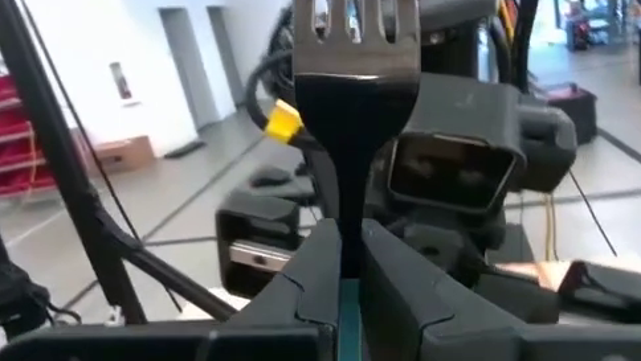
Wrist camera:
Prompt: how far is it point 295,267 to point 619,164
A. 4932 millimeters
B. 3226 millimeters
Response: B

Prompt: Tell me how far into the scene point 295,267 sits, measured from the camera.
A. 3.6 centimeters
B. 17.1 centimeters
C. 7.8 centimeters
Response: C

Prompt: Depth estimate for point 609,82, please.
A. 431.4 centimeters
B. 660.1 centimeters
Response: A

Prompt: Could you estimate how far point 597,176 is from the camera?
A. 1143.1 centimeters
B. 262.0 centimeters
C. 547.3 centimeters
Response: B

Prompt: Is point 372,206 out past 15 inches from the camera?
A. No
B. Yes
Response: A

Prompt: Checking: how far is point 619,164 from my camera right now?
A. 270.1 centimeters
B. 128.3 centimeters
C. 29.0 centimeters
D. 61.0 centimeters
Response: A

